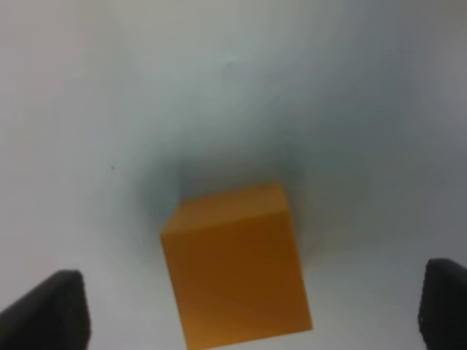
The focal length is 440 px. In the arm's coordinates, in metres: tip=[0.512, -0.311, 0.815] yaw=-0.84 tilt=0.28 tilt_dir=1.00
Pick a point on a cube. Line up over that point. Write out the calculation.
Cube: pixel (237, 266)
Spot straight below the gripper: (244, 276)
Gap right in the image ≈ -0.002 m
Gap up in the image ≈ 0.003 m
Image right, in the arm's axes = (cos(yaw), sin(yaw)) = (cos(-0.84), sin(-0.84)) = (0.667, -0.745)
Image up, in the arm's axes = (-sin(yaw), cos(yaw)) = (0.745, 0.667)
Move = gap right · image right + gap up · image up = -0.002 · (0.667, -0.745) + 0.003 · (0.745, 0.667) = (0.001, 0.003) m
Goal = tip + move = (0.512, -0.311) + (0.001, 0.003) = (0.513, -0.308) m
Length of the move = √(0.001² + 0.003²) = 0.003 m
Lined up before the move (within 0.02 m)? 0.003 < 0.02, so yes
